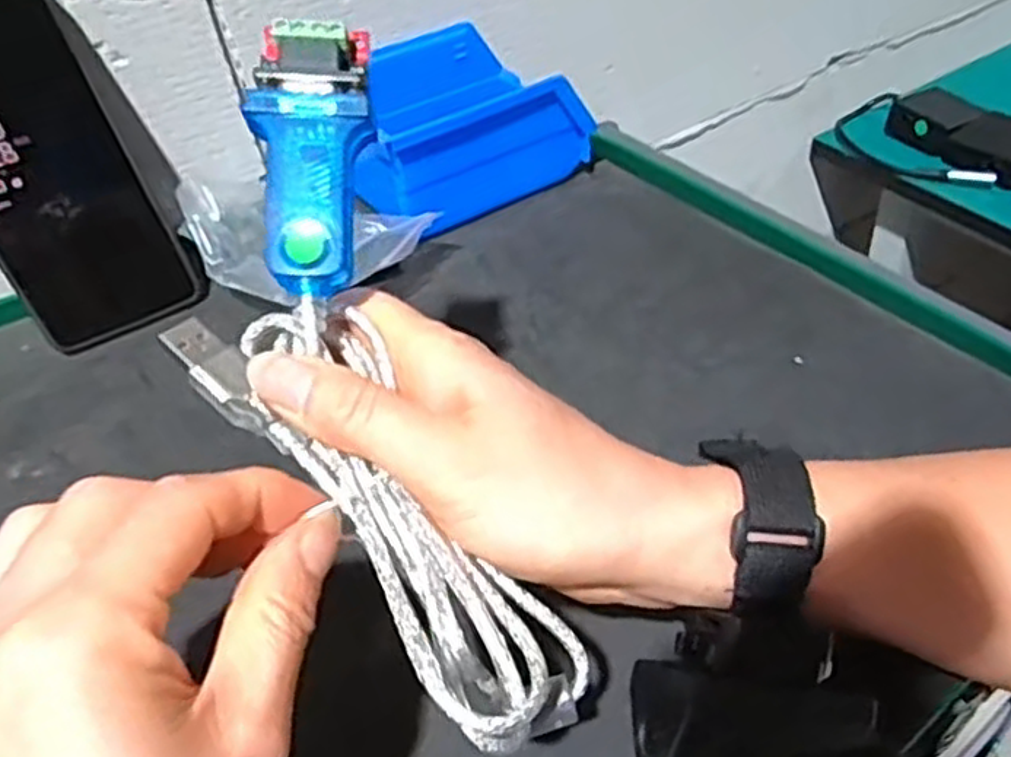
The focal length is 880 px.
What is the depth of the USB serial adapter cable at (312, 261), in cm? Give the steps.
Edge pixels: (266, 28), (525, 746)
Actual size ≈ 21.3 cm
Apparent size = sqrt((525 - 266)^2 + (746 - 28)^2) = 763 px
Depth = focal length * actual size / apparent size = 880 * 21.3 / 763 = 24.6 cm
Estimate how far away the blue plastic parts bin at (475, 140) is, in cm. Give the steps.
Edge pixels: (357, 160), (592, 160)
Actual size ≈ 14.3 cm
Apparent size = 592 - 357 = 235 px
Depth = focal length * actual size / apparent size = 880 * 14.3 / 235 = 53.5 cm
